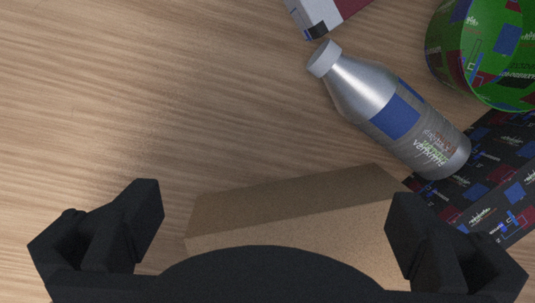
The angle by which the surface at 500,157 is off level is 90°.
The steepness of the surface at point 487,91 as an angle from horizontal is 77°.
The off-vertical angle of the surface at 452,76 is 10°.
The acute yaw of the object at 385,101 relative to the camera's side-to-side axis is 36°.
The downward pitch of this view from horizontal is 72°.
